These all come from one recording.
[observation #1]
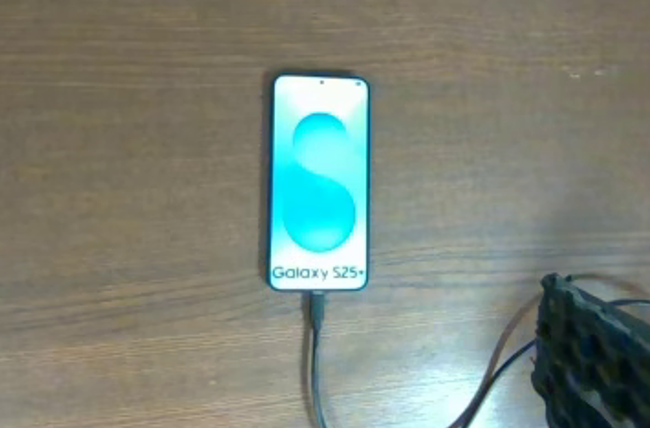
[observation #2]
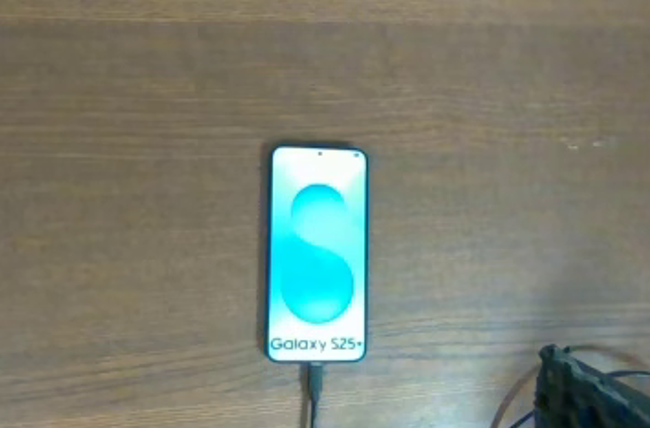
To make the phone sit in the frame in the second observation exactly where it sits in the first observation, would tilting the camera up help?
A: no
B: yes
A
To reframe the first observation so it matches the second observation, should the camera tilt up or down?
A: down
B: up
B
